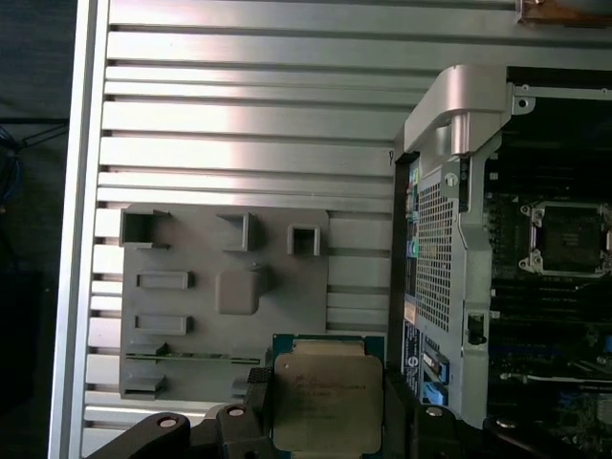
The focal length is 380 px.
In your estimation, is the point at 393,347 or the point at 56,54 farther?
the point at 56,54

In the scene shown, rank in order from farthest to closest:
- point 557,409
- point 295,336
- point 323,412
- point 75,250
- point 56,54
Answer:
point 56,54 → point 75,250 → point 557,409 → point 295,336 → point 323,412

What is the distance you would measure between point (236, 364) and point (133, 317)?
0.386ft

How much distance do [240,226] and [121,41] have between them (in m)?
0.25

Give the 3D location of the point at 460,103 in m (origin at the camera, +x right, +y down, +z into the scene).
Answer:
(0.100, -0.083, 0.240)

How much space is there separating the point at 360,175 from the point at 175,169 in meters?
0.20

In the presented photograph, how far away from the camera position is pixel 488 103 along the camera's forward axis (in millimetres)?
238

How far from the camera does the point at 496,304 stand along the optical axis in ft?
1.25

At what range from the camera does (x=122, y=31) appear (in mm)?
426

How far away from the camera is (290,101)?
1.363ft

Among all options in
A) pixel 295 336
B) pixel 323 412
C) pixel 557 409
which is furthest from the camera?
pixel 557 409

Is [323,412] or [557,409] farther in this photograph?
[557,409]

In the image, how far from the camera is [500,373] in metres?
0.32

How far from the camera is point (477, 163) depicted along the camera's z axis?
25.2 cm

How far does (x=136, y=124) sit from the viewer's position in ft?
1.38

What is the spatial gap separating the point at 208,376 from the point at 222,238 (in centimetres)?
14.6

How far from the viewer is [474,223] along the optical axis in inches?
9.84

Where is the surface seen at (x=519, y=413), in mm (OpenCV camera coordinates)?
(217, 181, 377)

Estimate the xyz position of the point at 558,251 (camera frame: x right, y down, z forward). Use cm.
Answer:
(25.8, 1.8, 38.0)

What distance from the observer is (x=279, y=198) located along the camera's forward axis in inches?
16.22

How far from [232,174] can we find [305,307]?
16.3 centimetres

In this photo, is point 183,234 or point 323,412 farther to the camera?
point 183,234

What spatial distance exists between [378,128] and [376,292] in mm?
177
